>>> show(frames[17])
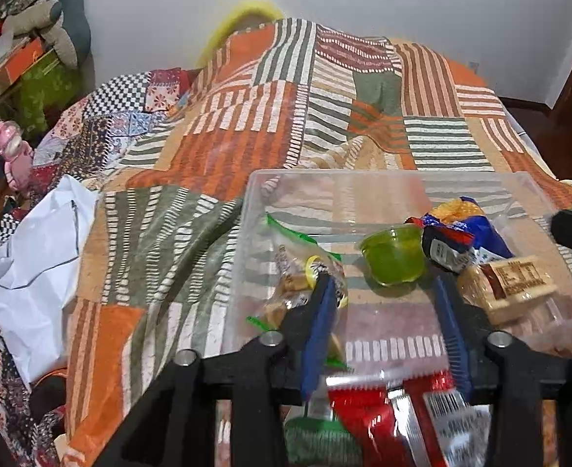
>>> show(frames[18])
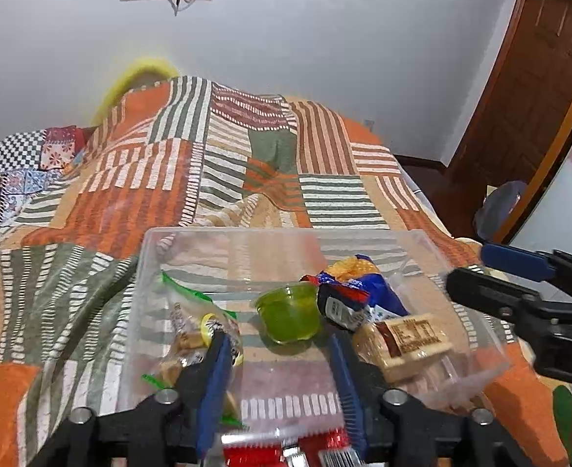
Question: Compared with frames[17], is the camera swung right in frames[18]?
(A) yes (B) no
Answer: A

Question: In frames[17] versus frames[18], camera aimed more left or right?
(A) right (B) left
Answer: B

